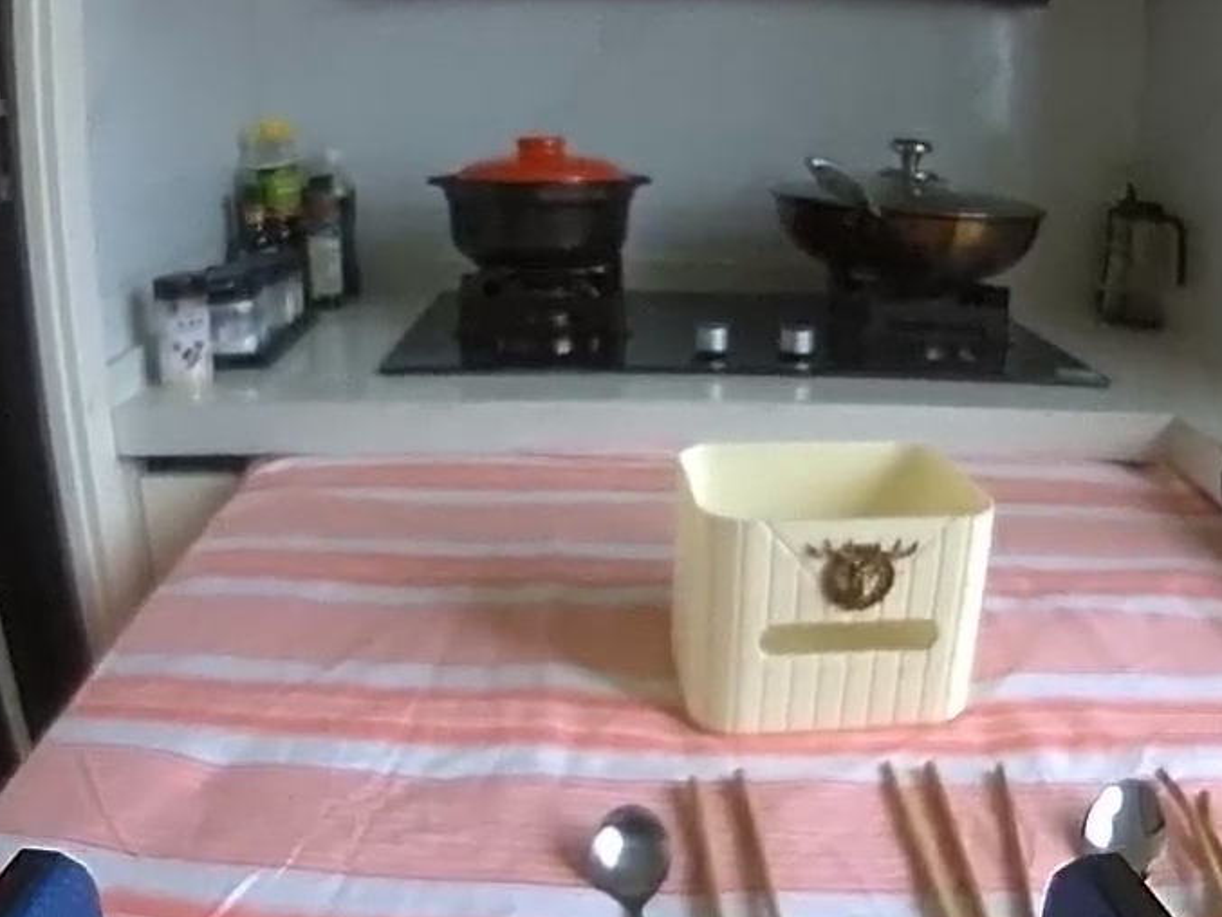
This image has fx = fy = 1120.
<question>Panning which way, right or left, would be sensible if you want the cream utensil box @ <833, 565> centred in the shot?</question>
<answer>Right.</answer>
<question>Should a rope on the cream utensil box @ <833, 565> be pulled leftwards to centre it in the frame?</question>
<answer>Yes.</answer>
